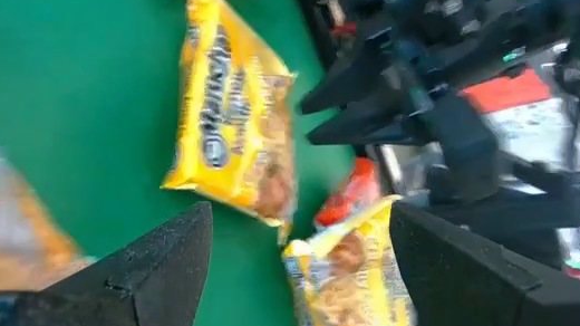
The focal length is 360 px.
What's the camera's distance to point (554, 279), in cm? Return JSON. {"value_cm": 6.5}
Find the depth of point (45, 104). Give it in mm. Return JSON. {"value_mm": 154}
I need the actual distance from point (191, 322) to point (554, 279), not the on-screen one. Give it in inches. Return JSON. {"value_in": 3.0}
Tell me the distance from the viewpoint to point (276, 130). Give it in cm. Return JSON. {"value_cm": 26.0}
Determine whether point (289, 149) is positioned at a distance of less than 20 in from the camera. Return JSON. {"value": true}
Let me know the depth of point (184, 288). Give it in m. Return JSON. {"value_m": 0.081}
